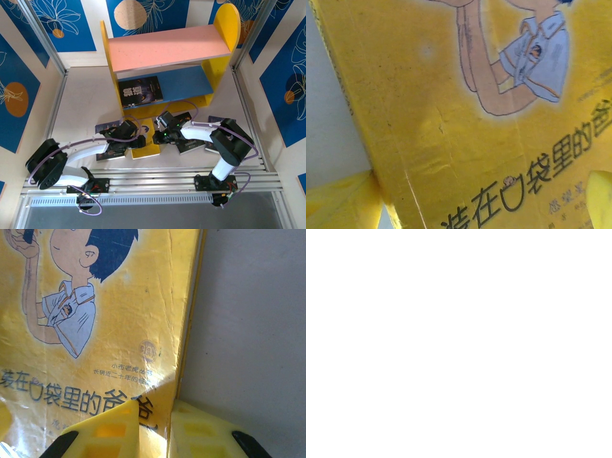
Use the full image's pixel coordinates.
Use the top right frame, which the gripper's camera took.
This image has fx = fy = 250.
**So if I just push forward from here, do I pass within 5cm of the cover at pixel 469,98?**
yes

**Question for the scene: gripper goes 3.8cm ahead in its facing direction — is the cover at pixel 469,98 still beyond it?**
no

